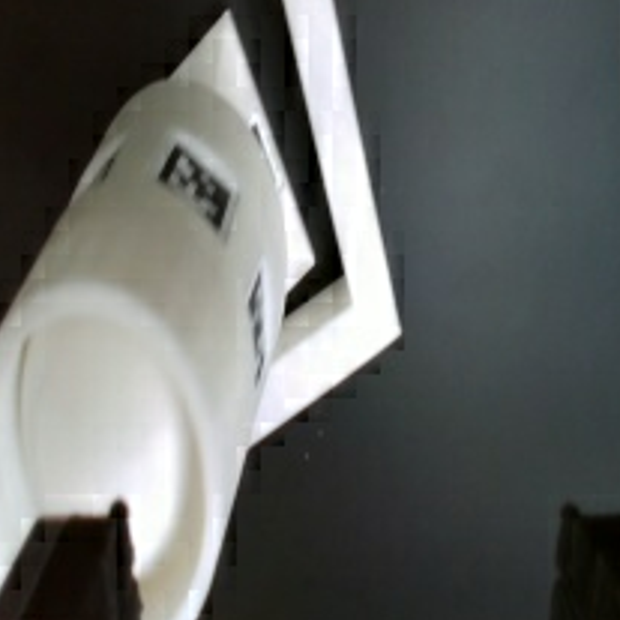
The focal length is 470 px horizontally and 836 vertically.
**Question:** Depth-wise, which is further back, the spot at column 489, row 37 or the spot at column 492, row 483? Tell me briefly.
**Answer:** The spot at column 492, row 483, it's more distant.

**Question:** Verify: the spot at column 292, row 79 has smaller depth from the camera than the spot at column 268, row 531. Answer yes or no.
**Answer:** yes

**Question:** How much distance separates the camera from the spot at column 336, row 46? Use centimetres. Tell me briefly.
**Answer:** Roughly 21.6cm.

